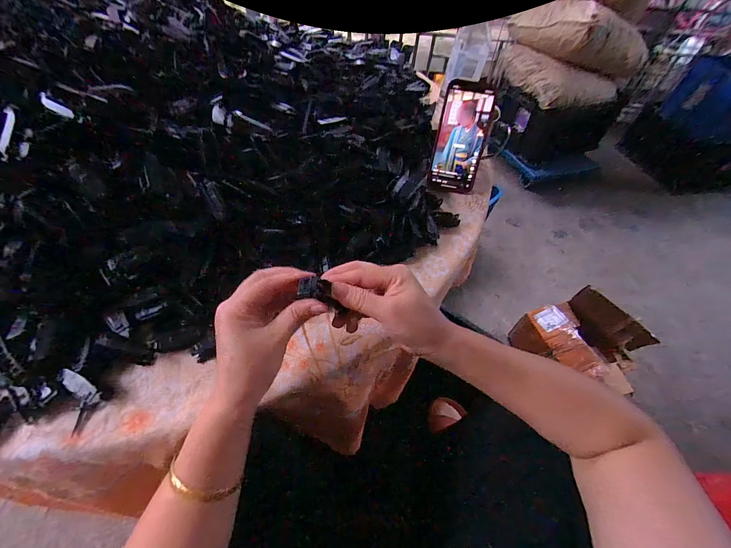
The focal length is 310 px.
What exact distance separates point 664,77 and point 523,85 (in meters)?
0.684

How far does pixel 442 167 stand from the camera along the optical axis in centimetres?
49.8

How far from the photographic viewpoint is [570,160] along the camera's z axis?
1.338 meters

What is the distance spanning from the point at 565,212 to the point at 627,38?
2.013 feet

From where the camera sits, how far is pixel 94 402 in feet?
0.928

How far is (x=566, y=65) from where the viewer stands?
115.1 cm

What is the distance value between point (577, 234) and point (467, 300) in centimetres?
56.3

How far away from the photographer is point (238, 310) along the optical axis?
0.242m

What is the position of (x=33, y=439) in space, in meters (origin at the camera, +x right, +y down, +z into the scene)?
(-0.284, 0.141, 0.265)

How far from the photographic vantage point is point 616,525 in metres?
0.241

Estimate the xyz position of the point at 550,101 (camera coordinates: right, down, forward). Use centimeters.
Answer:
(72.3, -67.4, 121.0)

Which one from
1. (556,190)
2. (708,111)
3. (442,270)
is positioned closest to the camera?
(442,270)

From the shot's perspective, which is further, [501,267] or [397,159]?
[501,267]

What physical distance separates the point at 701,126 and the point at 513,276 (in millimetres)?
749

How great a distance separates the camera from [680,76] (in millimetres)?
1341

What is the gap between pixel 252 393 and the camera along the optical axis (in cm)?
24.2

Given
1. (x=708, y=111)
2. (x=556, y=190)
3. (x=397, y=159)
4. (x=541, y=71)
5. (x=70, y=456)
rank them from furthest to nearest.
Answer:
(x=556, y=190), (x=541, y=71), (x=708, y=111), (x=397, y=159), (x=70, y=456)

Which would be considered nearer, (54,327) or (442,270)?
(54,327)

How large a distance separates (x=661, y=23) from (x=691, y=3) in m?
0.107

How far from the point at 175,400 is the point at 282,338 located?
13.9 centimetres

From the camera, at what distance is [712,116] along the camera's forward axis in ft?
3.235

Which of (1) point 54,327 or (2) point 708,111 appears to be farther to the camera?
(2) point 708,111

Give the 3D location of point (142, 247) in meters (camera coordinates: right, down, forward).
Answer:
(-0.225, -0.027, 0.313)
